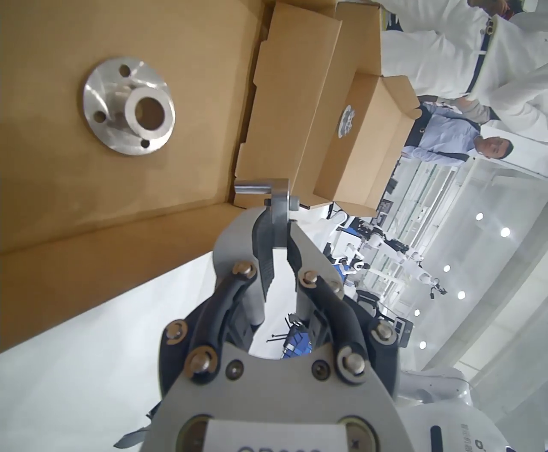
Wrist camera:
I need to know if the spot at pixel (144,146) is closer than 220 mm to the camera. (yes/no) Yes.
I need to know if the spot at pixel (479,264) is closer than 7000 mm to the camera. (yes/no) Yes.
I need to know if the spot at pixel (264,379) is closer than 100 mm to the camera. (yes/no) Yes.
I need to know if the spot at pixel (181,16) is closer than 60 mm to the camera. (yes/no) No.
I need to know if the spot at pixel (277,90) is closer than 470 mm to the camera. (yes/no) Yes.
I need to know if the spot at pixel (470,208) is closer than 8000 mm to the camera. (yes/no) Yes.
